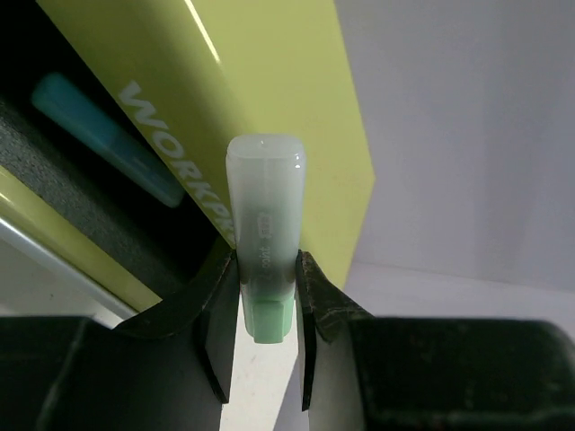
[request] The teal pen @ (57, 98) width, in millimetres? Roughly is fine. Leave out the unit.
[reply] 21
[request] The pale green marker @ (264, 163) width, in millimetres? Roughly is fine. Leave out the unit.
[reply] 22
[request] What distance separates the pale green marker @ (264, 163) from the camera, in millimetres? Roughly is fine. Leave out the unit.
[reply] 103
